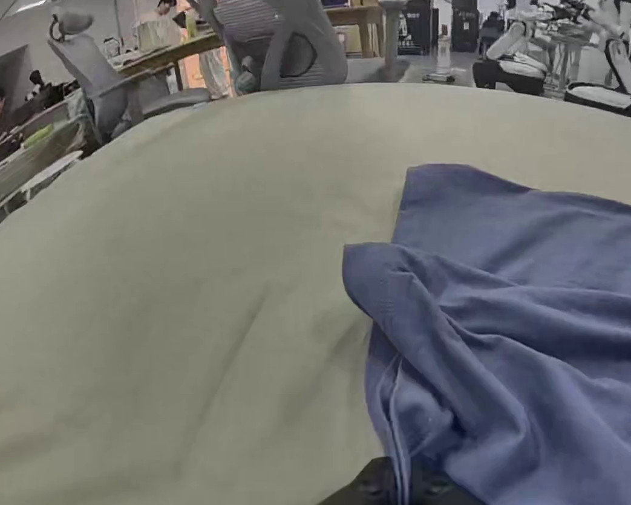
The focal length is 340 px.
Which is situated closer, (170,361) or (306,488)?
(306,488)

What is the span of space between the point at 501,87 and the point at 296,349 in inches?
142.18

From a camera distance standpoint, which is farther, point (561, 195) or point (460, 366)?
point (561, 195)

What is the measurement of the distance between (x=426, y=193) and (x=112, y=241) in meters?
0.311

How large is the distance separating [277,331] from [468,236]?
0.153 m

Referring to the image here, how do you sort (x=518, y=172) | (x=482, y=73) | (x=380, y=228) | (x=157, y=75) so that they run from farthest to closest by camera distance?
(x=482, y=73) > (x=157, y=75) > (x=518, y=172) > (x=380, y=228)

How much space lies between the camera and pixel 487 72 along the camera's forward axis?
2.820m

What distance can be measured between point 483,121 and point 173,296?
1.587ft

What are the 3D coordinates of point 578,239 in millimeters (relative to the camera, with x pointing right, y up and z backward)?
(200, 19, -215)

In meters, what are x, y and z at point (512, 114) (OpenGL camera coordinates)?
(0.324, 0.260, -0.514)

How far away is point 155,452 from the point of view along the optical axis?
13.6 cm

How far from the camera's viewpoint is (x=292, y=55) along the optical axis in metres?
0.918

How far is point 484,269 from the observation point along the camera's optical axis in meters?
0.207

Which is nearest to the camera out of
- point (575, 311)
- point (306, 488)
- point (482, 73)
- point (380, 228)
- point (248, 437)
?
point (306, 488)

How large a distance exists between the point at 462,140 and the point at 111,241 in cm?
42.0

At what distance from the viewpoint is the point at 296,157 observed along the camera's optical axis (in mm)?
407

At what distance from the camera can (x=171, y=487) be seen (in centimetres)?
12.0

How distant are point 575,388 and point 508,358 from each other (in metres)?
0.039

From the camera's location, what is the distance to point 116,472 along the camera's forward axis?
129 mm

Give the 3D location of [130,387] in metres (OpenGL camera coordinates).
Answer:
(-0.108, -0.068, -0.170)

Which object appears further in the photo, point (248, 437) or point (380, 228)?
point (380, 228)

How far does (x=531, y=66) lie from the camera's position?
8.754ft

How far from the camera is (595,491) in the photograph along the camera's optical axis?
0.283 feet
